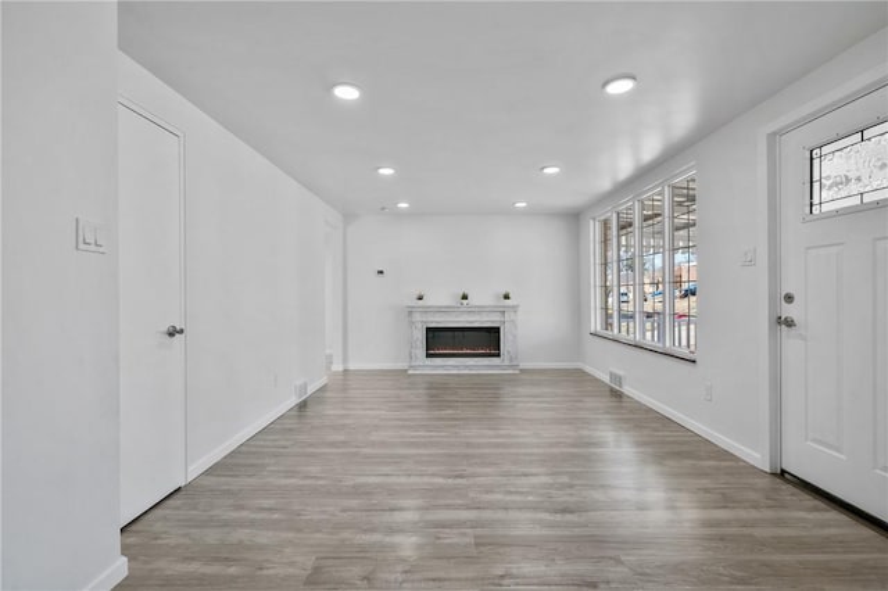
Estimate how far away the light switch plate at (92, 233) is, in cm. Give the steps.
Edges: (90, 220), (90, 252)
Actual span ≈ 11.6 cm
Apparent span = 252 − 220 = 32 px
Focal length ≈ 410 px
Depth = focal length × actual span ÷ apparent span = 410 × 11.6 ÷ 32 = 148.6 cm
